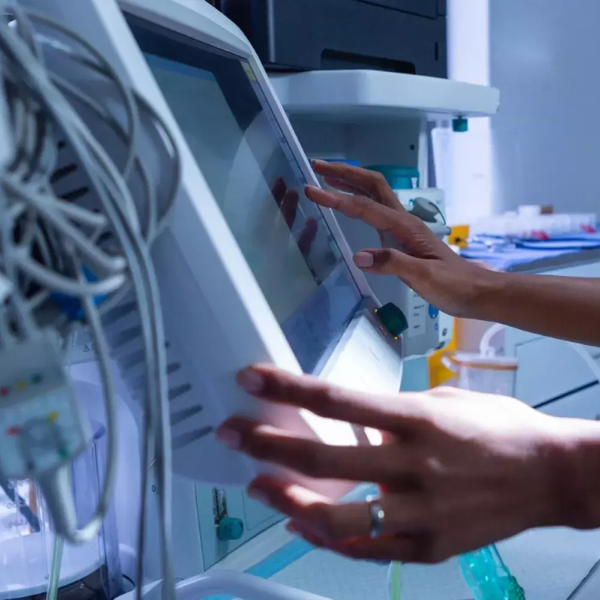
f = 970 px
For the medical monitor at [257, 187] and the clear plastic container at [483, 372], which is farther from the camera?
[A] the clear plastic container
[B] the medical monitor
A
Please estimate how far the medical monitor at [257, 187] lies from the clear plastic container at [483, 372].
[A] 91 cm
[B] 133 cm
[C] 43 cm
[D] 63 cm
D
